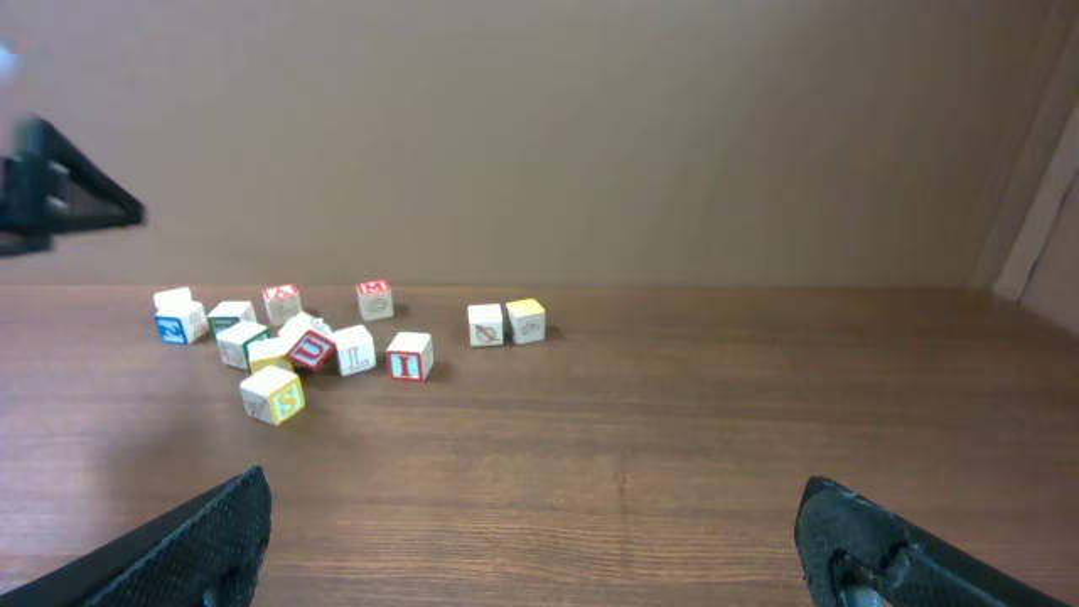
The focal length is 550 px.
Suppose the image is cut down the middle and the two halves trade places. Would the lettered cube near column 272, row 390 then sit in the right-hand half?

yes

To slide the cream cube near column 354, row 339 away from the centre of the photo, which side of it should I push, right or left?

right

